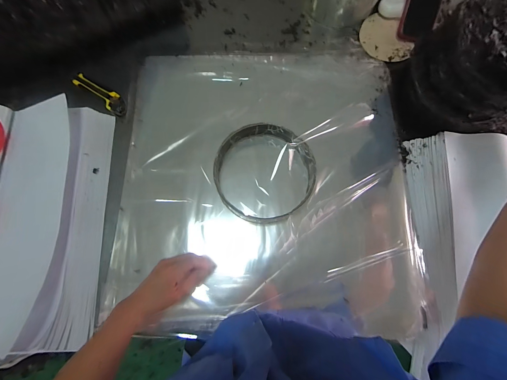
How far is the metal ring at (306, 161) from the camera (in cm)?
46.9
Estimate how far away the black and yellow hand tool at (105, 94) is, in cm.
54.5
